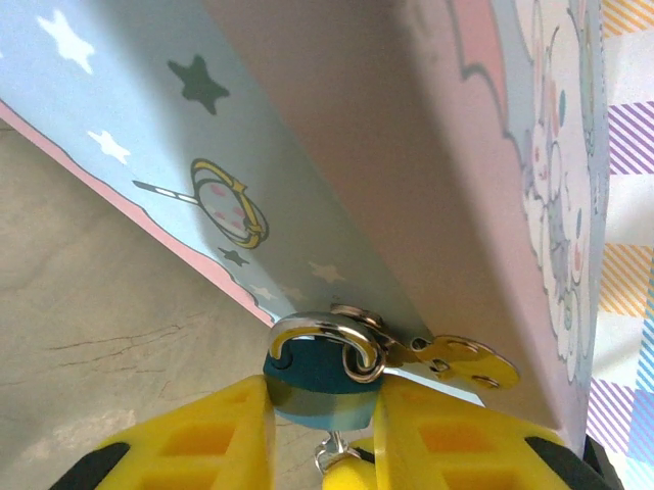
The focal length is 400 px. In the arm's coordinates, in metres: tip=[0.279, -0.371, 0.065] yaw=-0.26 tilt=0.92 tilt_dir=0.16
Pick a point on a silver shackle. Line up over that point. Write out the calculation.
Silver shackle: at (325, 330)
Where the gripper would land: (324, 397)
Offset right in the picture ≈ -0.011 m
Offset up in the picture ≈ 0.021 m
Picture right, in the arm's axes = (cos(yaw), sin(yaw)) = (cos(-0.26), sin(-0.26)) = (0.966, -0.257)
Picture up, in the arm's axes = (-sin(yaw), cos(yaw)) = (0.257, 0.966)
Move = offset right × picture right + offset up × picture up = -0.011 × (0.966, -0.257) + 0.021 × (0.257, 0.966) = (-0.005, 0.023) m
Target = tip + move = (0.279, -0.371) + (-0.005, 0.023) = (0.274, -0.348) m
Distance to move = √((-0.005)² + 0.023²) = 0.024 m
Lined up before the move (within 0.02 m)? 0.024 ≥ 0.02, so no
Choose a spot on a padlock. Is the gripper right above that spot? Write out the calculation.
Padlock: at (319, 393)
Where the gripper would land: (324, 397)
Offset right in the picture ≈ -0.010 m
Offset up in the picture ≈ 0.008 m
Picture right, in the arm's axes = (cos(yaw), sin(yaw)) = (cos(-0.26), sin(-0.26)) = (0.966, -0.257)
Picture up, in the arm's axes = (-sin(yaw), cos(yaw)) = (0.257, 0.966)
Move = offset right × picture right + offset up × picture up = -0.010 × (0.966, -0.257) + 0.008 × (0.257, 0.966) = (-0.008, 0.010) m
Target = tip + move = (0.279, -0.371) + (-0.008, 0.010) = (0.271, -0.361) m
Distance to move = √((-0.008)² + 0.010²) = 0.013 m
Lined up (within 0.02 m)? 0.013 < 0.02, so yes
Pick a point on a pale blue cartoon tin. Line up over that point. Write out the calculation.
Pale blue cartoon tin: at (409, 153)
Where the gripper would land: (324, 397)
Offset right in the picture ≈ -0.028 m (as if seen from straight overhead; perspective puts the point's pixel right of the landing spot)
Offset up in the picture ≈ 0.051 m
Picture right, in the arm's axes = (cos(yaw), sin(yaw)) = (cos(-0.26), sin(-0.26)) = (0.966, -0.257)
Picture up, in the arm's axes = (-sin(yaw), cos(yaw)) = (0.257, 0.966)
Move = offset right × picture right + offset up × picture up = -0.028 × (0.966, -0.257) + 0.051 × (0.257, 0.966) = (-0.014, 0.056) m
Target = tip + move = (0.279, -0.371) + (-0.014, 0.056) = (0.265, -0.315) m
Distance to move = √((-0.014)² + 0.056²) = 0.058 m
Lined up before the move (within 0.02 m)? 0.058 ≥ 0.02, so no
